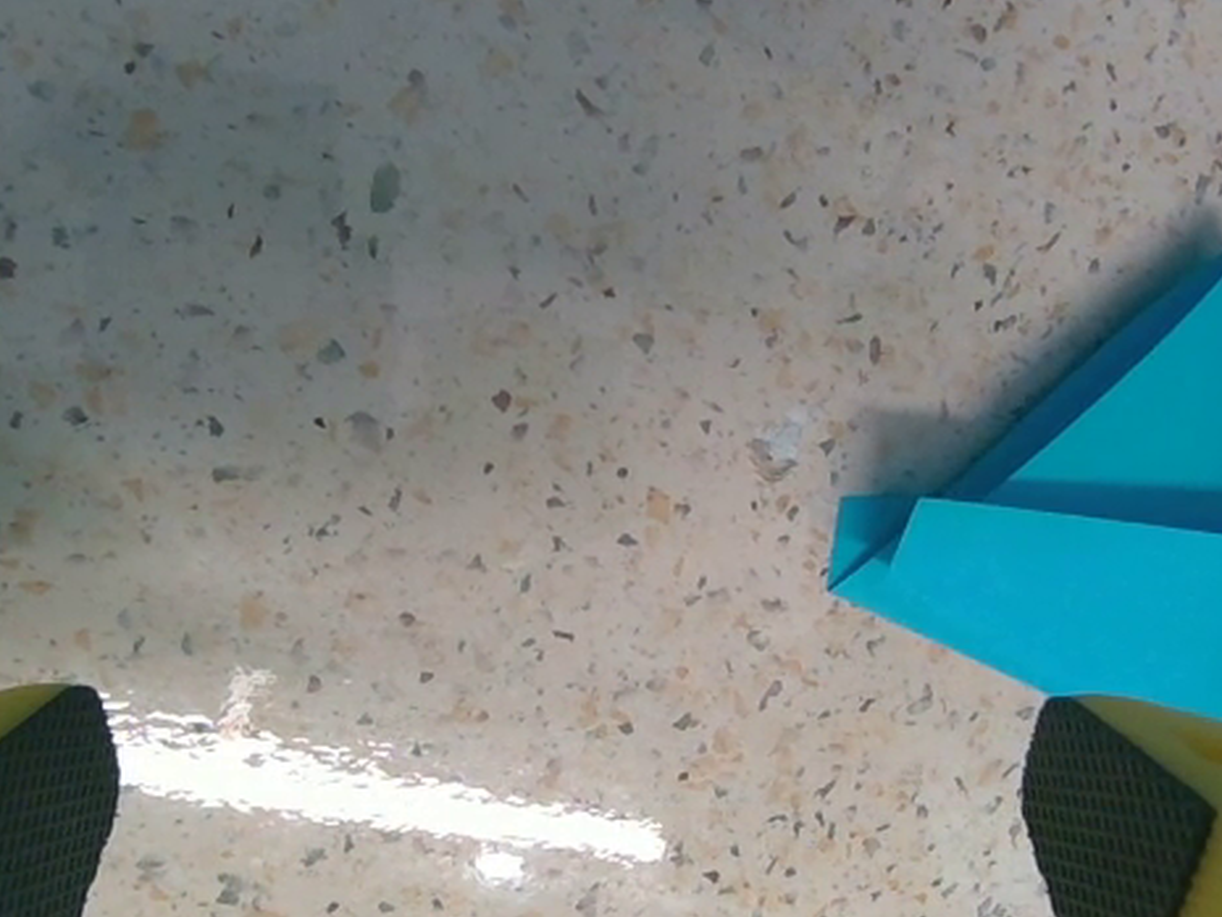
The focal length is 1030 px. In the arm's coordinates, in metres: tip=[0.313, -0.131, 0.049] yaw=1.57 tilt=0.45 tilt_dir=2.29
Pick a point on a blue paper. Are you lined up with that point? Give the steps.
Blue paper: at (1165, 542)
Going straight down, the gripper lands at: (461, 580)
Offset right in the picture: about 0.107 m
Offset up in the picture: about -0.005 m, after correcting for the viewing angle (in raw pixels, the point is above the landing spot)
Picture right, in the arm's axes = (cos(yaw), sin(yaw)) = (cos(1.57), sin(1.57)) = (0.001, 1.000)
Picture up, in the arm's axes = (-sin(yaw), cos(yaw)) = (-1.000, 0.001)
Move = offset right * picture right + offset up * picture up = 0.107 * (0.001, 1.000) + (-0.005) * (-1.000, 0.001) = (0.005, 0.107) m
New position = tip + move = (0.313, -0.131) + (0.005, 0.107) = (0.318, -0.024) m
Length of the move = sqrt(0.005^2 + 0.107^2) = 0.107 m
Lined up (within 0.02 m)? 0.107 >= 0.02, so no
